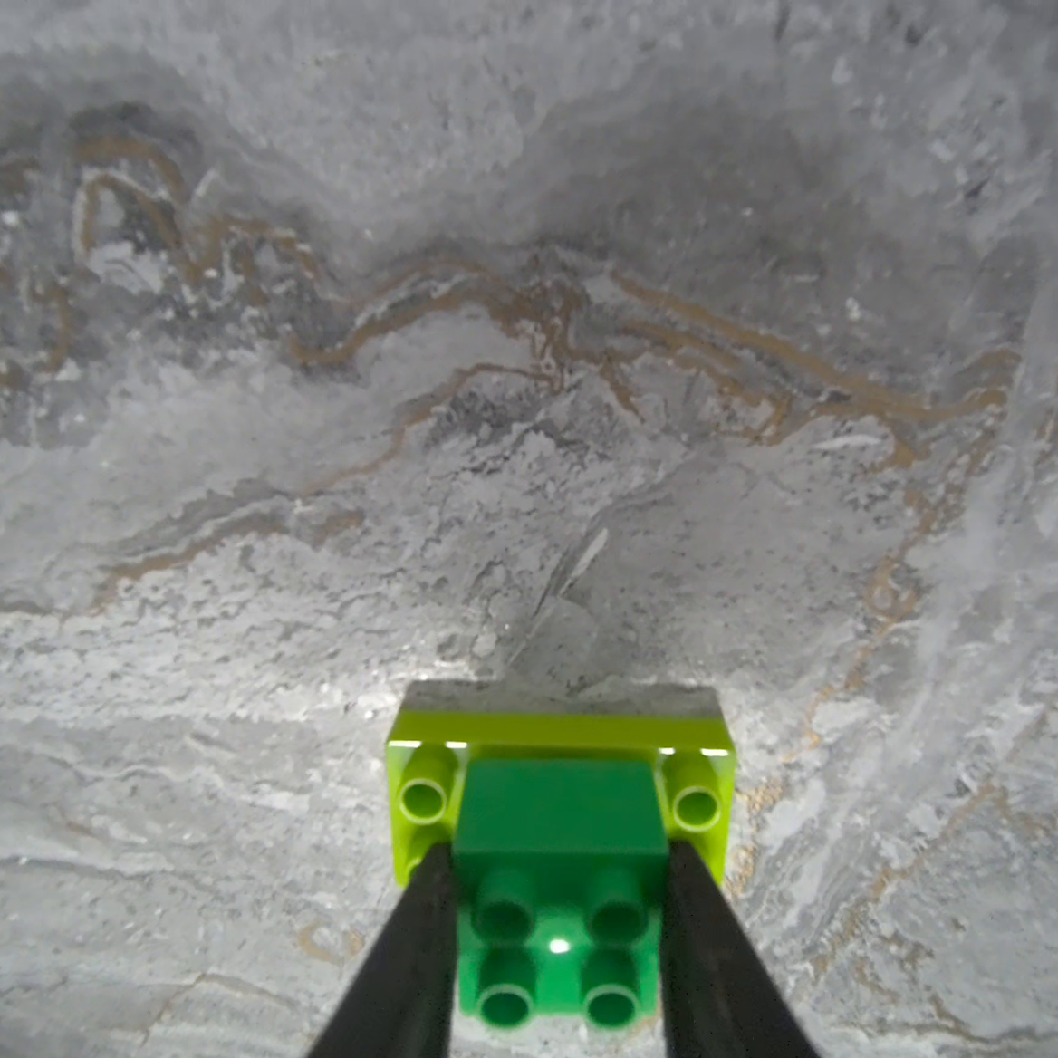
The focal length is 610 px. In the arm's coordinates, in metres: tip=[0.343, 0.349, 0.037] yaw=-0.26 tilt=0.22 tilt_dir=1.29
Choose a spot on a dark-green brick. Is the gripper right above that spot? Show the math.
Dark-green brick: at (560, 807)
Where the gripper would land: (570, 879)
Gap right in the image ≈ -0.002 m
Gap up in the image ≈ 0.013 m
Image right, in the arm's axes = (cos(yaw), sin(yaw)) = (cos(-0.26), sin(-0.26)) = (0.966, -0.257)
Image up, in the arm's axes = (-sin(yaw), cos(yaw)) = (0.257, 0.966)
Move = gap right × image right + gap up × image up = -0.002 × (0.966, -0.257) + 0.013 × (0.257, 0.966) = (0.001, 0.013) m
Target = tip + move = (0.343, 0.349) + (0.001, 0.013) = (0.344, 0.362) m
Length of the move = √(0.001² + 0.013²) = 0.013 m
Lined up (within 0.02 m)? 0.013 < 0.02, so yes
